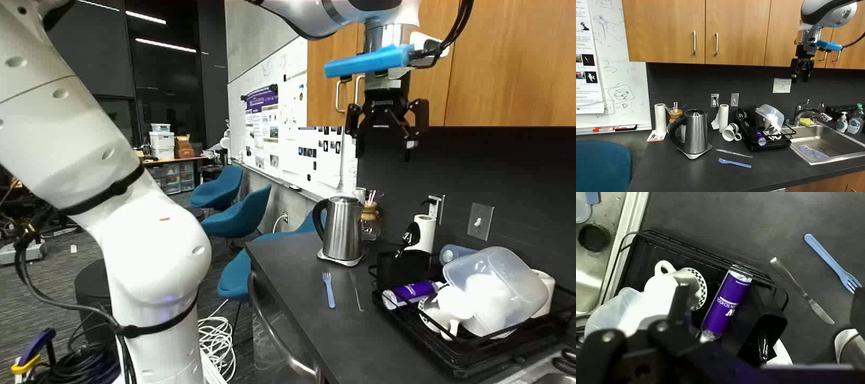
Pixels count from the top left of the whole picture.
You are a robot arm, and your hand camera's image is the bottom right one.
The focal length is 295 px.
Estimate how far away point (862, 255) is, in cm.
62.5
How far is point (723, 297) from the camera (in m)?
0.56
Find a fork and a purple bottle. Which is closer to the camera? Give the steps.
Fork: pixel (829, 261), depth ~ 62.6 cm
Purple bottle: pixel (726, 303), depth ~ 56.0 cm
Comparison: 56.0 < 62.6
Closer: purple bottle
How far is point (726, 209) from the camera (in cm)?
58.7
